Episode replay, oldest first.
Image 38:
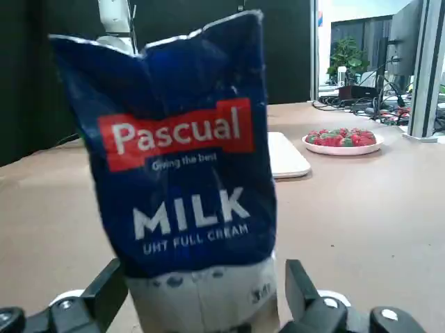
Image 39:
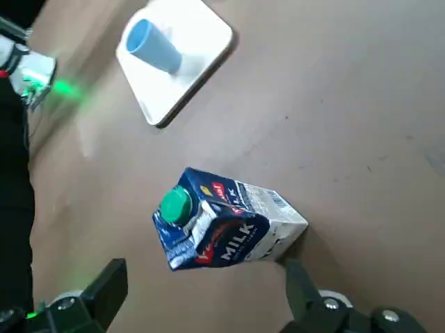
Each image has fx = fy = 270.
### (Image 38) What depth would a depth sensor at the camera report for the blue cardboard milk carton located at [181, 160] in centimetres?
The blue cardboard milk carton located at [181, 160] sits about 9.9 centimetres away.

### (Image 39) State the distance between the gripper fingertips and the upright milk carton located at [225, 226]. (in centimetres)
About 7.6 centimetres from the upright milk carton located at [225, 226].

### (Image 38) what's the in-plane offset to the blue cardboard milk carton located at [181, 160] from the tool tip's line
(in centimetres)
Adjust 0.7 centimetres to the left and 6.3 centimetres up.

